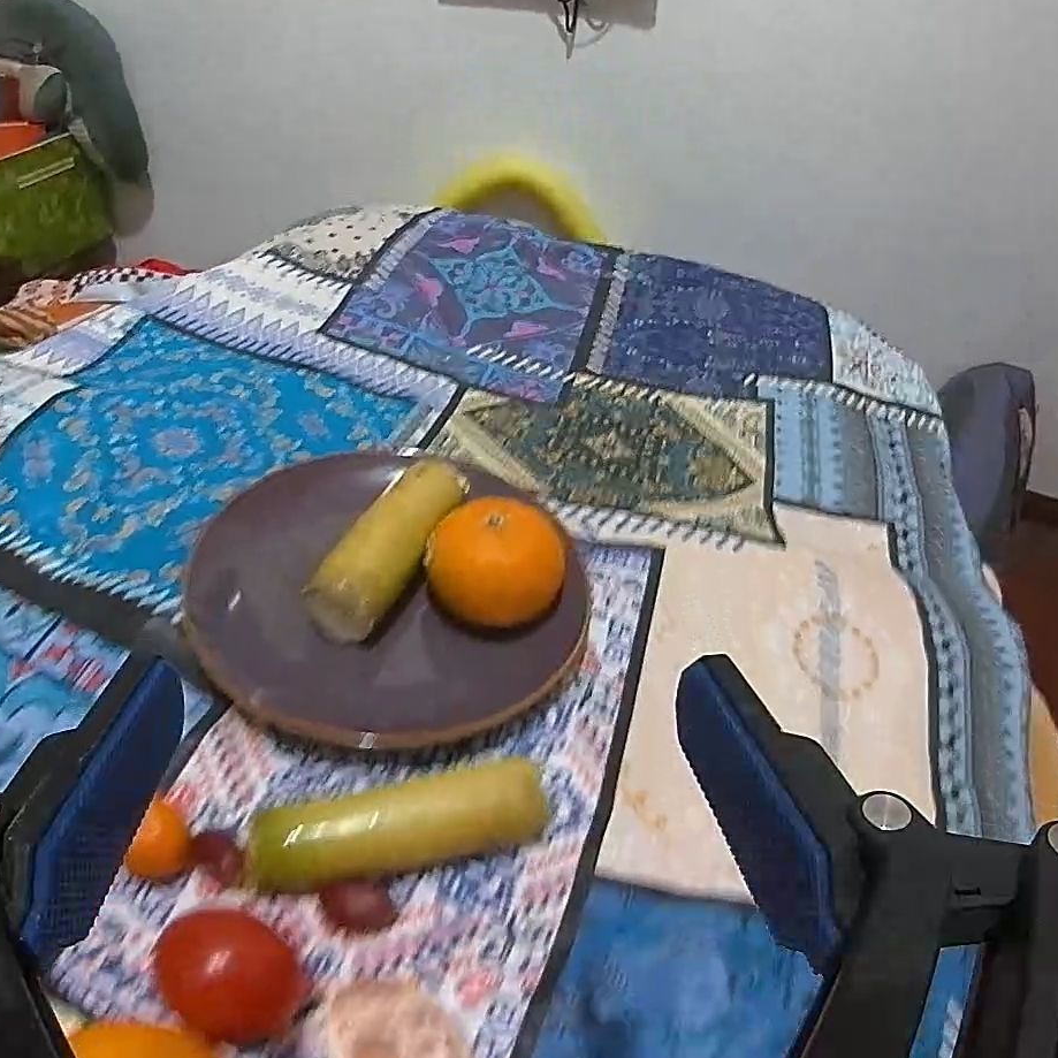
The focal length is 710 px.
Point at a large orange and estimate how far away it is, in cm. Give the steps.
Position in the image: (494, 554)
Edges: (426, 562), (564, 562)
Apparent size = 564 − 426 = 138 px
Real size ≈ 6.3 cm
Distance = focal length × real size ÷ apparent size = 710 × 6.3 ÷ 138 = 32.4 cm
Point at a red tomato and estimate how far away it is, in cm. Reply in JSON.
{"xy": [226, 969], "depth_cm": 17.3}
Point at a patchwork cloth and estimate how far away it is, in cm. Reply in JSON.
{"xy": [744, 461], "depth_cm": 48.3}
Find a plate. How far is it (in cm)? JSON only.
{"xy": [431, 678], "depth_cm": 31.0}
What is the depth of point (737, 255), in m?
1.266
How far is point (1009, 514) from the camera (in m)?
1.081
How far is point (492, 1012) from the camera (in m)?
0.201
